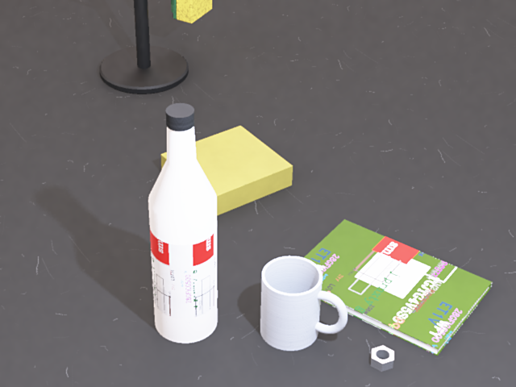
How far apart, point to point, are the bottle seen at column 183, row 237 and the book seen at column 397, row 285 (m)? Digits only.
0.32
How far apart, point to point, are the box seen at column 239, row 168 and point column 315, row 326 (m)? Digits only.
0.33
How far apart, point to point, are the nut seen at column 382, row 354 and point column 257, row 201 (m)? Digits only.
0.34
